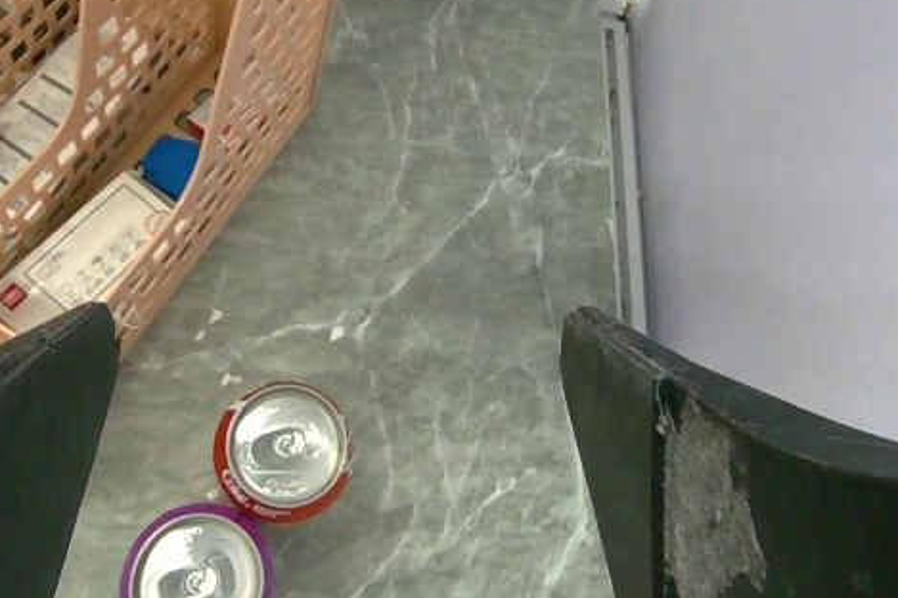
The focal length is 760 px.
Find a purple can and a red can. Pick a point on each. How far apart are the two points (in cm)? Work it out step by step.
Purple can: at (196, 587), depth ~ 30.7 cm
Red can: at (282, 453), depth ~ 33.4 cm
Offset across the image ~ 5.7 cm
Depth offset = 33.4 - 30.7 = 2.7 cm
Straight-line distance = sqrt(offset across the image**2 + depth offset**2) = sqrt(5.7**2 + 2.7**2) = 6.3 cm
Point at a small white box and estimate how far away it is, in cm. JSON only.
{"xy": [77, 265], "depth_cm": 42.9}
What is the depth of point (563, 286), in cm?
52.8
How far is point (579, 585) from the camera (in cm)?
44.4
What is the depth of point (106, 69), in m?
0.41
